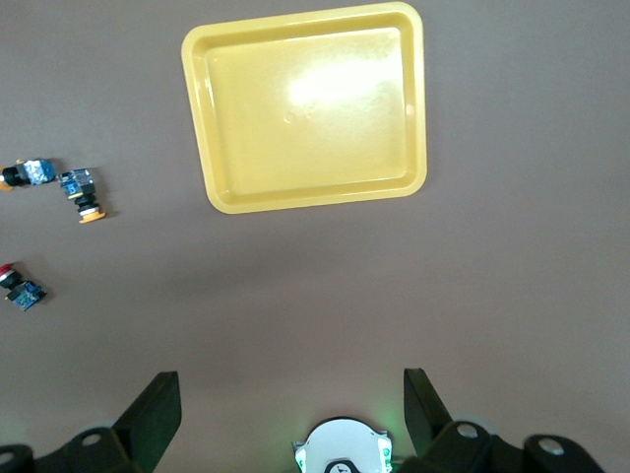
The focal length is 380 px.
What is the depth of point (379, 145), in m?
0.580
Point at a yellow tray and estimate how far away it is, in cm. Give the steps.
Position in the image: (307, 101)
Edges: (194, 122), (423, 96)
Size in the image = sqrt((423 - 194)^2 + (122 - 96)^2) = 230 px
Actual size: about 32.9 cm
Distance from the camera = focal length * actual size / size in the image = 380 * 32.9 / 230 = 54.4 cm
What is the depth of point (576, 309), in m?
0.651
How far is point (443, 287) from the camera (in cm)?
64.3
